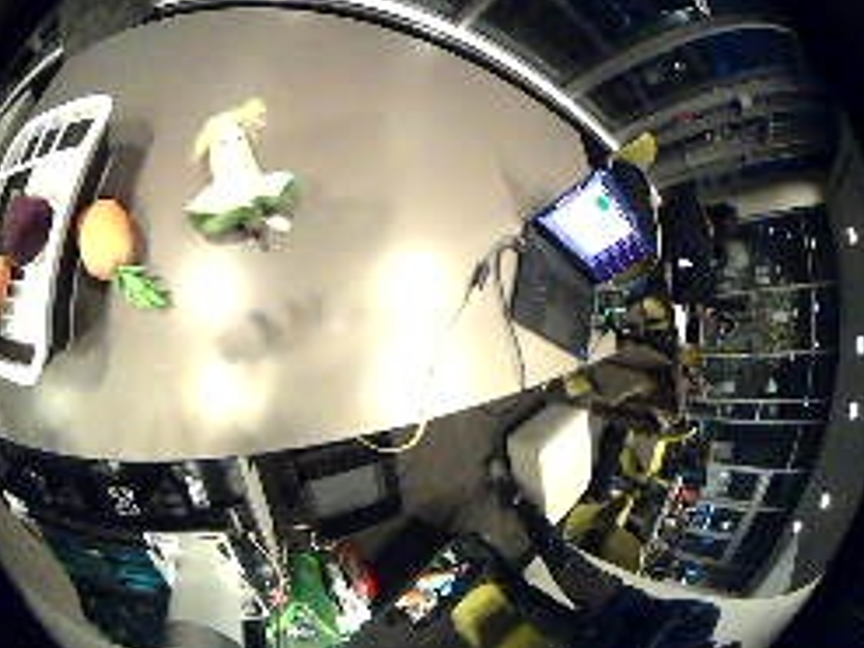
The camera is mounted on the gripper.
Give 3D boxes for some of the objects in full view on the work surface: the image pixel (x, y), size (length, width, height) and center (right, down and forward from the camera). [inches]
green leaf: [211, 225]; [3.6, 1.3, 1.9]; [-10.9, -5.1, 10.6] in

